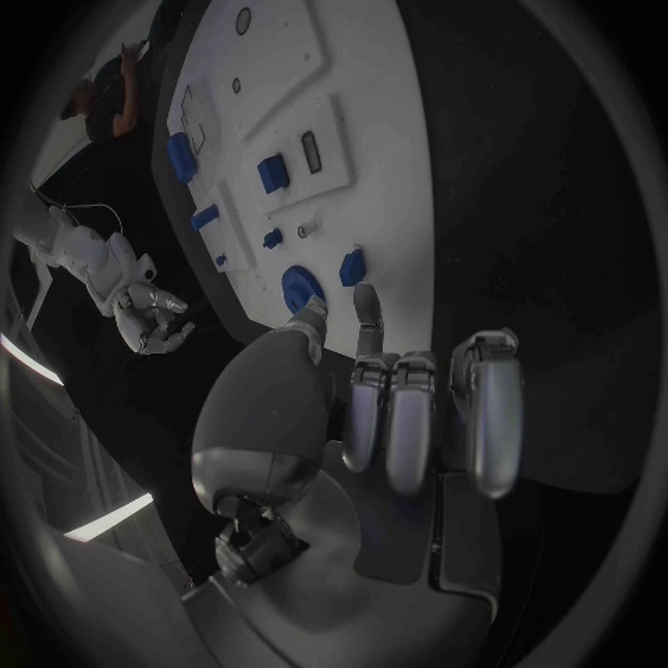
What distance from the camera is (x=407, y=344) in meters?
0.17

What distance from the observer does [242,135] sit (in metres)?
0.13

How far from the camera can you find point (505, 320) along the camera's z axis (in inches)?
4.08

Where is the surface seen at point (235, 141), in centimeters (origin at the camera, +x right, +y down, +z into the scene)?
(-10.7, -16.4, 14.3)

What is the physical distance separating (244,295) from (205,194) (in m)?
0.18

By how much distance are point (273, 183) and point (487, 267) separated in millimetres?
160

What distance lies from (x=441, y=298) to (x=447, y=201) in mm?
58

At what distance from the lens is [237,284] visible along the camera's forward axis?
0.35 meters

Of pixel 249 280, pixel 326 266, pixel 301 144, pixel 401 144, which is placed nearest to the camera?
pixel 401 144

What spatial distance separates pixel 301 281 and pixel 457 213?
0.15 metres

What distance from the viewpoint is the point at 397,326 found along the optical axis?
0.17m

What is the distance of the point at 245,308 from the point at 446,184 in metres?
0.41

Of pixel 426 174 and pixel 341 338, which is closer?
pixel 426 174

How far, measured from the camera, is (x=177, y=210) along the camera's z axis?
0.35m

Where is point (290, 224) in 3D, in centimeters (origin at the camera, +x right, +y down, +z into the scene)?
(-4.7, -8.9, 17.5)

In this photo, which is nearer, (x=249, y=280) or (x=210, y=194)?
(x=210, y=194)

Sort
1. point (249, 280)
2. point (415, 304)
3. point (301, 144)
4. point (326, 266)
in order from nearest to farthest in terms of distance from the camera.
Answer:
point (301, 144), point (415, 304), point (326, 266), point (249, 280)

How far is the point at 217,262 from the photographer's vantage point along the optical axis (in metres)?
0.27

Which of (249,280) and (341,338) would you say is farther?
(249,280)

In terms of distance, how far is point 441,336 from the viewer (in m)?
0.15

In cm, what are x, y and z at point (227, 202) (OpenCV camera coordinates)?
(-14.2, -13.8, 20.0)

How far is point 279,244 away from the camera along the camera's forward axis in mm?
203

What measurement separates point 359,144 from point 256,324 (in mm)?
381
